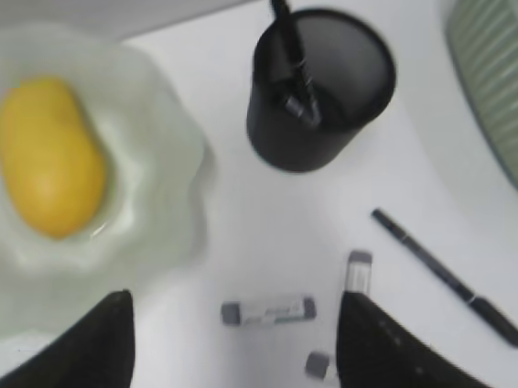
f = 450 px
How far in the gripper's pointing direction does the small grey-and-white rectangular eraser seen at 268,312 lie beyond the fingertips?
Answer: roughly 17.0cm
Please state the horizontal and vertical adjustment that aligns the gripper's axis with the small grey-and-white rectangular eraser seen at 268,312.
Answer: right: 2.7cm, then down: 11.0cm
